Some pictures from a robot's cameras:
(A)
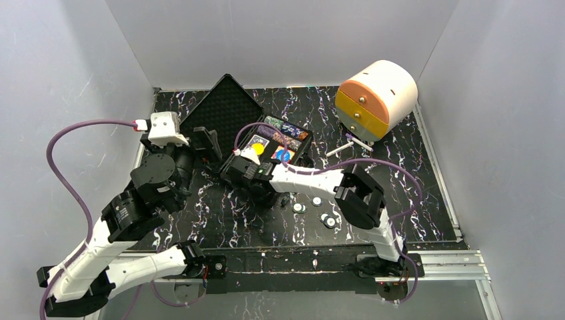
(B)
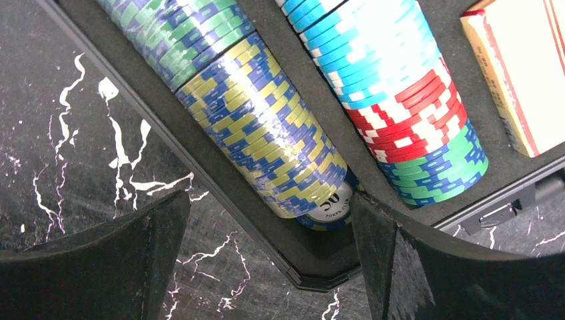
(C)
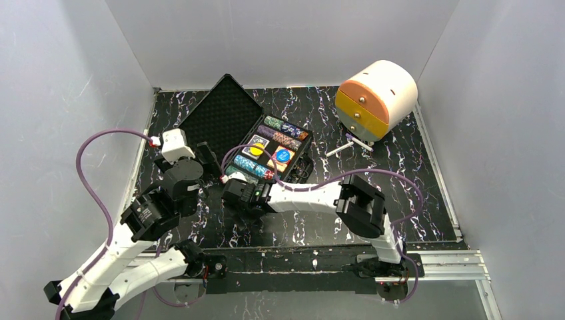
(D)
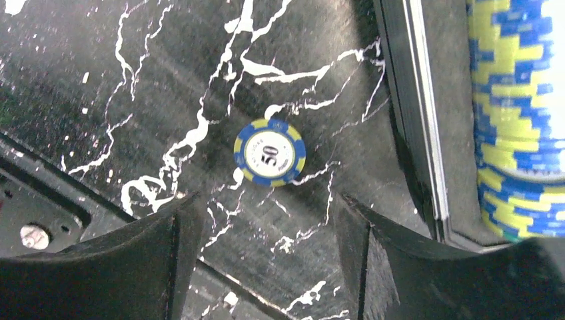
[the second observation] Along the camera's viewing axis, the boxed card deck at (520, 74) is 104 mm out.
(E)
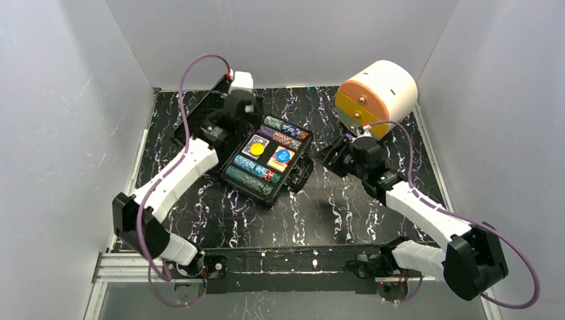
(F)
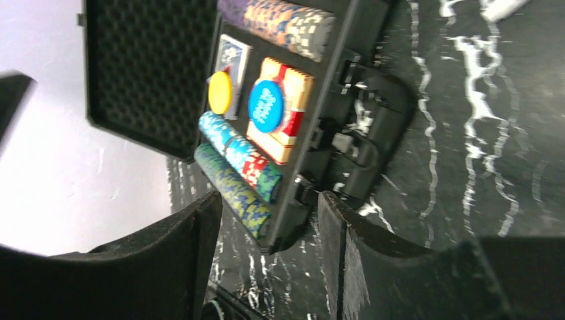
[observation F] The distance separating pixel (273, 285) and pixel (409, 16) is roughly 371 mm.
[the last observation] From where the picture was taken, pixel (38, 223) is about 617 mm away.
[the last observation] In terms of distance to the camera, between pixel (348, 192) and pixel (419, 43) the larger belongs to pixel (348, 192).
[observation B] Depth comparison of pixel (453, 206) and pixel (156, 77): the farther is pixel (453, 206).
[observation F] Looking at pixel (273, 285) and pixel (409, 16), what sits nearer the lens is pixel (409, 16).
